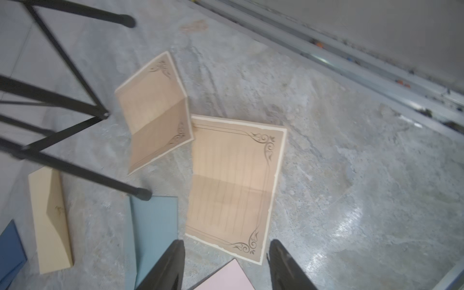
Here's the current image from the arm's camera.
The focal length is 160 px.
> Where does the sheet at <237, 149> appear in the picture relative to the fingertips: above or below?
In the picture, the sheet at <237, 149> is above the fingertips.
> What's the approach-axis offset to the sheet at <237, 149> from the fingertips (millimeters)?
Only counting the approach direction, the sheet at <237, 149> is forward of the fingertip plane by 163 millimeters.
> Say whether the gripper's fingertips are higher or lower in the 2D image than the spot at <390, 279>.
The gripper's fingertips are higher in the 2D image.
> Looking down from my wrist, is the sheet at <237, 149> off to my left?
No
